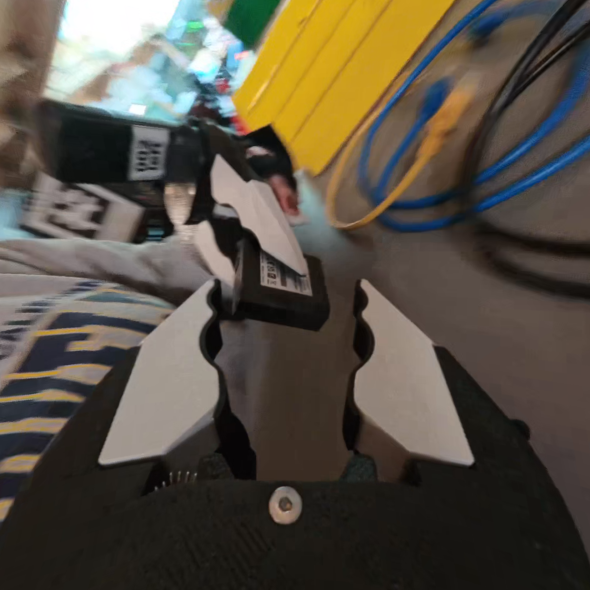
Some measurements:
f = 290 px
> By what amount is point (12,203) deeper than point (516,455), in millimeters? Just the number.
4614
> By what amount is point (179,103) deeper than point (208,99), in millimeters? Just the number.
816
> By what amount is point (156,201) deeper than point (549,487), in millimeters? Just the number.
1027
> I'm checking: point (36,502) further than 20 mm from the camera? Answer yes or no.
yes
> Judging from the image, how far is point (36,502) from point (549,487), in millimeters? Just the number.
98
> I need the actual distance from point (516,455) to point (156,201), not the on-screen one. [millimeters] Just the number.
1231
